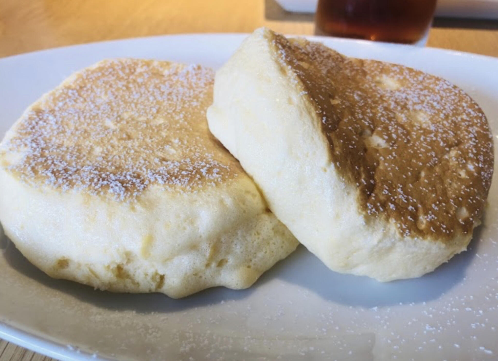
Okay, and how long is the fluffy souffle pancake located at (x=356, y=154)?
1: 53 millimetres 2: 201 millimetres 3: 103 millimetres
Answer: 3
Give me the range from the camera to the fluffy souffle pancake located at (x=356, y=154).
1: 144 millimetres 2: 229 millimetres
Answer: 2
